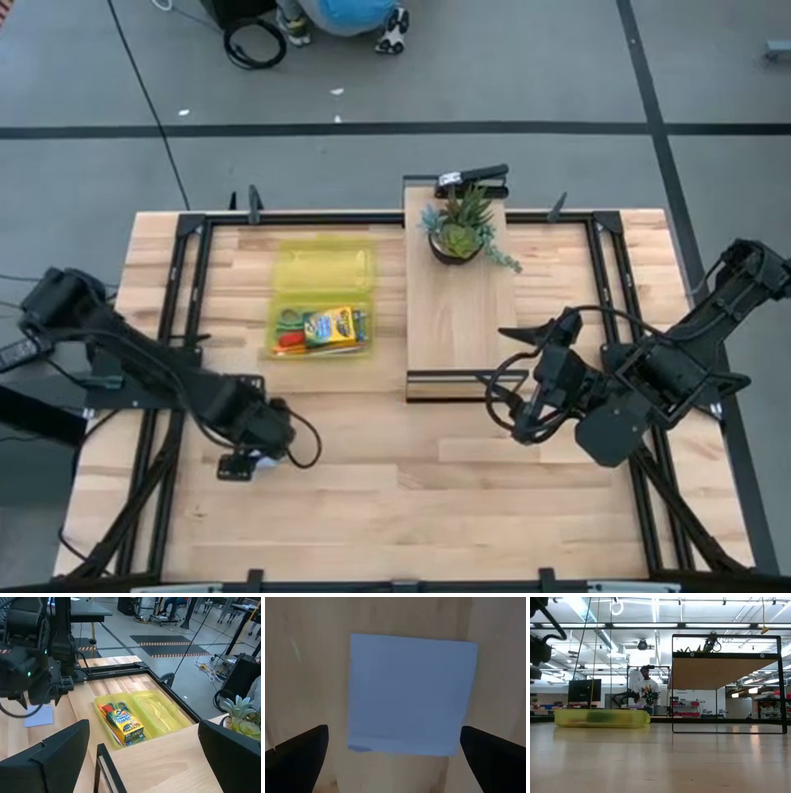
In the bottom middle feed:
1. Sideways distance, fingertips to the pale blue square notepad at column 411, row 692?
Right: 1.1cm.
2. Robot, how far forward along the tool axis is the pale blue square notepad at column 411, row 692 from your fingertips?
2.6cm.
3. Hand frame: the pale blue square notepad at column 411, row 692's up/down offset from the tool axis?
Up: 1.9cm.
